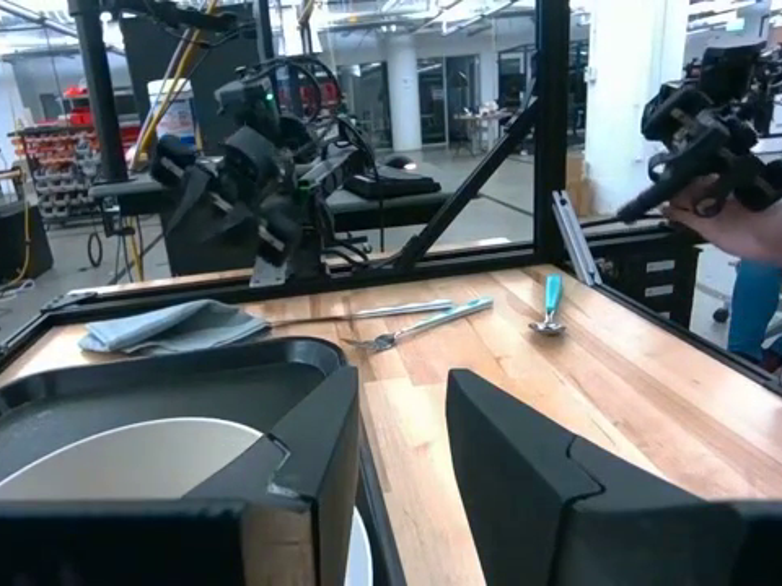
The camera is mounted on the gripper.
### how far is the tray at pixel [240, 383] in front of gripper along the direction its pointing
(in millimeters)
358 mm

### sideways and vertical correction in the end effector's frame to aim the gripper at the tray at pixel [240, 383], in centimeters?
12.3 cm left / 19.7 cm down

